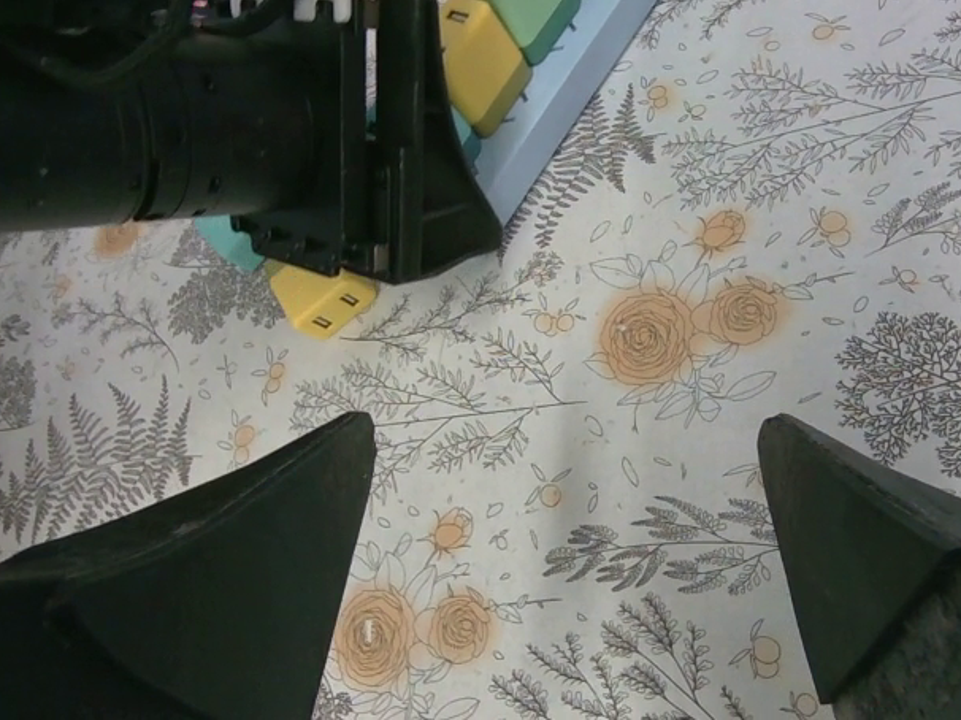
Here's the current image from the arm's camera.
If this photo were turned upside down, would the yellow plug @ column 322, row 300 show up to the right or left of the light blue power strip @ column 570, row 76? right
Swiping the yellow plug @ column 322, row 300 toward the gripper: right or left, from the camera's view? right
